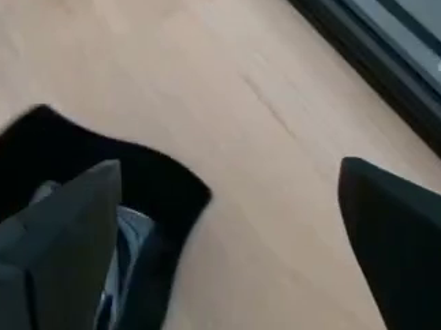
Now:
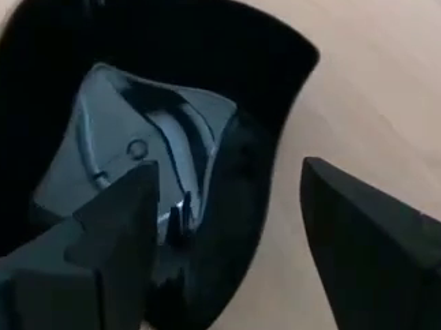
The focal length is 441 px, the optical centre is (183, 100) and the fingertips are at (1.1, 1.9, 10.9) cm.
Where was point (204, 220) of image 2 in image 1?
[121, 318]
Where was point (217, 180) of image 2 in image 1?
[135, 283]
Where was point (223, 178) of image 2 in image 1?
[139, 281]
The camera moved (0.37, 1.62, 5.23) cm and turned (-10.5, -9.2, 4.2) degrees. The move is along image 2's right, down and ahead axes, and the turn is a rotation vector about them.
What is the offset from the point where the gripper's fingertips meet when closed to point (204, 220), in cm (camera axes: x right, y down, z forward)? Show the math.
Same point in image 1: (121, 318)
Lens distortion: small
With the camera's turn undone = (121, 318) rotated by (10.5, 9.2, -4.2) degrees = (206, 225)
Shift in y = 225 − 220 = 5 px, too small to triangulate
Depth by eye ≈ 11.7 cm
Right of the camera = (x − centre x) × depth / focal length = (204 − 183) × 11.7 / 441 = 0.6 cm
Down from the camera = (y − centre y) × depth / focal length = (220 − 100) × 11.7 / 441 = 3.2 cm
Offset = (right, down, depth) − fingertips = (0.6, 3.2, 11.7) − (1.1, 1.9, 10.9) = (-0.5, 1.3, 0.8) cm
Between the fingers? maybe
